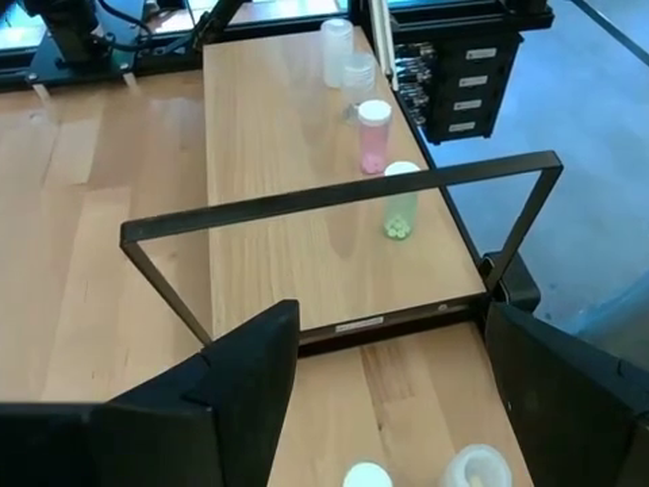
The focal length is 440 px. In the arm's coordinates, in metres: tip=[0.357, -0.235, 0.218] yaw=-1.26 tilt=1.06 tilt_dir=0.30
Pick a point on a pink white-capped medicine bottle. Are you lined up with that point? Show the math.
Pink white-capped medicine bottle: at (373, 110)
Going straight down, the gripper lands: below the image
Error right in the image ≈ 0.007 m
Error up in the image ≈ 0.260 m
Image right, in the arm's axes = (cos(yaw), sin(yaw)) = (cos(-1.26), sin(-1.26)) = (0.306, -0.952)
Image up, in the arm's axes = (-sin(yaw), cos(yaw)) = (0.952, 0.306)
Move = error right × image right + error up × image up = 0.007 × (0.306, -0.952) + 0.260 × (0.952, 0.306) = (0.250, 0.073) m
Target = tip + move = (0.357, -0.235) + (0.250, 0.073) = (0.607, -0.162) m
Length of the move = √(0.250² + 0.073²) = 0.260 m
Lined up (within 0.02 m)? 0.260 ≥ 0.02, so no
